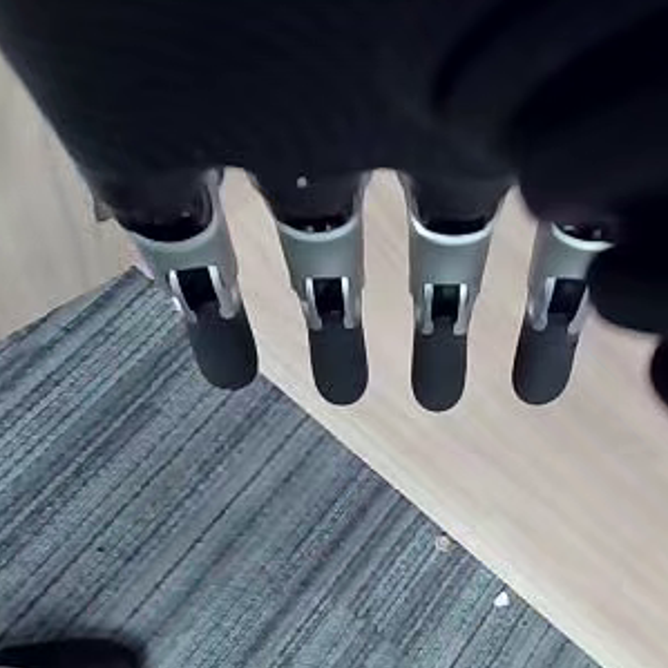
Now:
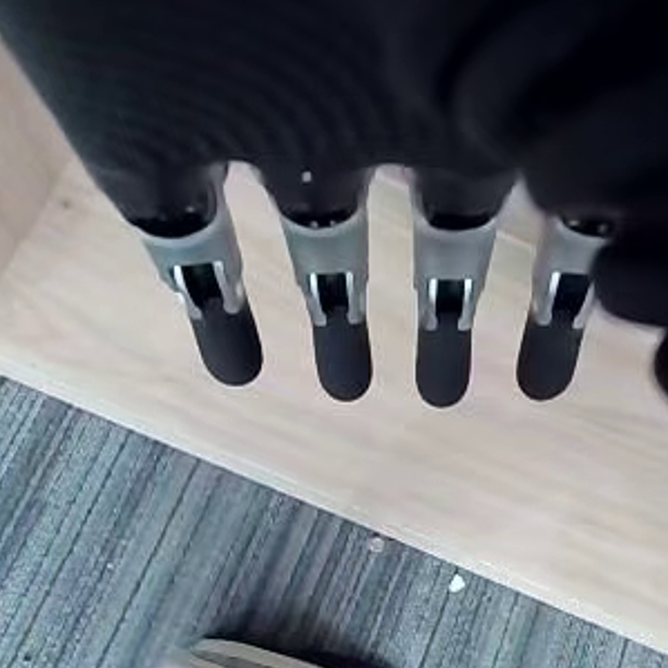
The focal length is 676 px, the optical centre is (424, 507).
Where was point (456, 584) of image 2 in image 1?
[501, 600]
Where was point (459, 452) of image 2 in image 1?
[547, 481]
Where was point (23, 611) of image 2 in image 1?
[109, 503]
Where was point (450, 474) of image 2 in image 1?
[534, 498]
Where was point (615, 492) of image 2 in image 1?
[665, 558]
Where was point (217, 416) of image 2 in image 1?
hidden
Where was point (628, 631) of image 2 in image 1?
out of view
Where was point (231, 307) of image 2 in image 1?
on the gripper
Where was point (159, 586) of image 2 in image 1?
[241, 519]
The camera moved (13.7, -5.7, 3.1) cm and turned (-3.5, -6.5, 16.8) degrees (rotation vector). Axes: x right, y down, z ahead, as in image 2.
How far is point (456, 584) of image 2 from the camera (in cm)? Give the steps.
Match in image 1: (501, 600)
Lens distortion: small
Corrected for the turn = (501, 600) rotated by (3.5, 6.5, -16.8) degrees = (596, 522)
Shift in x = 596 - 456 = 140 px
Pixels from centre = 596 - 424 = 172 px
Depth = (focal length · move right - pixels from centre · move ahead) / shift = (676 · 13.7 - 172 · 3.1) / 140 = (9261.2 - 533.2) / 140 = 8728 / 140 = 62.3 cm
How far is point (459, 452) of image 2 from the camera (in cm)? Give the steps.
Match in image 1: (547, 481)
Lens distortion: small
Corrected for the turn = (547, 481) rotated by (3.5, 6.5, -16.8) degrees = (609, 392)
Shift in x = 609 - 459 = 150 px
Pixels from centre = 609 - 424 = 185 px
Depth = (focal length · move right - pixels from centre · move ahead) / shift = (676 · 13.7 - 185 · 3.1) / 150 = (9261.2 - 573.5) / 150 = 8687.7 / 150 = 57.9 cm
